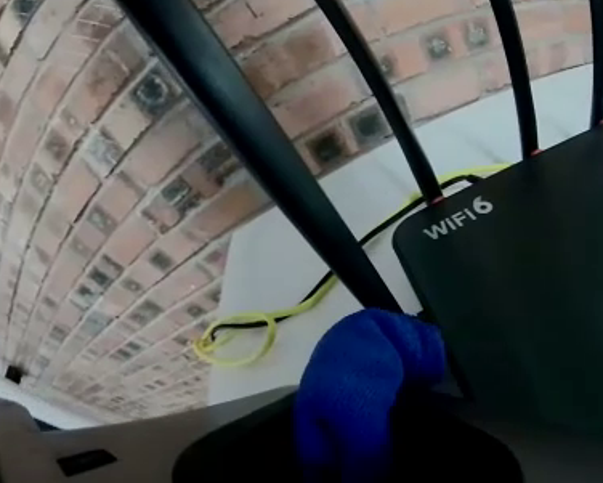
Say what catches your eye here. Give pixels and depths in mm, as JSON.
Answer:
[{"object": "bunched blue cloth", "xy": [360, 416], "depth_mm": 66}]

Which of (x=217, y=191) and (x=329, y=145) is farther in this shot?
(x=217, y=191)

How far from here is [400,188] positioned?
9.11 inches

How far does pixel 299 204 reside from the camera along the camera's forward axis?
0.211 feet

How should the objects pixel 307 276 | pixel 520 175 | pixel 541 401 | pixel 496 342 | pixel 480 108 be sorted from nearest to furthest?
pixel 541 401
pixel 496 342
pixel 520 175
pixel 307 276
pixel 480 108

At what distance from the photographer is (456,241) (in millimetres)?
104

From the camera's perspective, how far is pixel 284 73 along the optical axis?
26.3cm

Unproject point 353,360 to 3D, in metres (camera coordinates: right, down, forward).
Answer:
(0.018, 0.043, 0.079)

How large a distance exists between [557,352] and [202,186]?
15.52 inches

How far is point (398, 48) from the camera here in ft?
0.79

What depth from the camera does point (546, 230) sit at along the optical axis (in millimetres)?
77

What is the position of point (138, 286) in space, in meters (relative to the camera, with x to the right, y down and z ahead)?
(-0.333, 0.083, 0.459)

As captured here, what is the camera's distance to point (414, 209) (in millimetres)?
197

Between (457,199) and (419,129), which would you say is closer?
(457,199)

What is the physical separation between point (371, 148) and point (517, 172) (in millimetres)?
234

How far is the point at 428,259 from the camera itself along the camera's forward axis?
108mm

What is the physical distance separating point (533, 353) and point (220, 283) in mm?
478

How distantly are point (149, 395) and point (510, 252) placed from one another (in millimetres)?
1210
